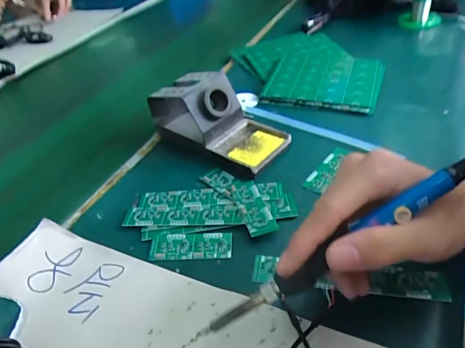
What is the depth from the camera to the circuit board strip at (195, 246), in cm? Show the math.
Edge pixels: (150, 247), (232, 246)
Real size across the view ~ 7.2 cm
Apparent size = sqrt((232 - 150)**2 + (247 - 246)**2) = 82 px
Focal length ~ 370 px
Distance from the camera = focal length * real size / apparent size = 370 * 7.2 / 82 = 32.5 cm
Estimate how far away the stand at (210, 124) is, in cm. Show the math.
Edge pixels: (164, 86), (256, 174)
Real size across the view ~ 14.5 cm
Apparent size = sqrt((256 - 164)**2 + (174 - 86)**2) = 127 px
Distance from the camera = focal length * real size / apparent size = 370 * 14.5 / 127 = 42.2 cm
